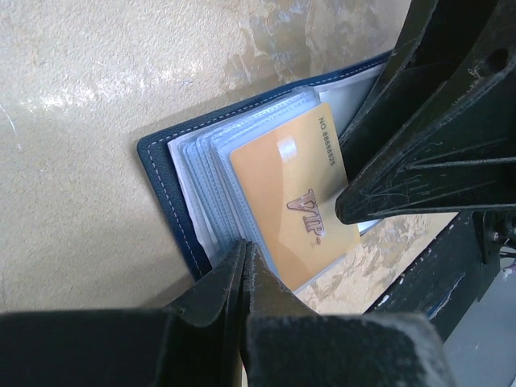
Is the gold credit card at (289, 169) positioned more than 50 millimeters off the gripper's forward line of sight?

no

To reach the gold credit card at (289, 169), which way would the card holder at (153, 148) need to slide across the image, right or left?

right

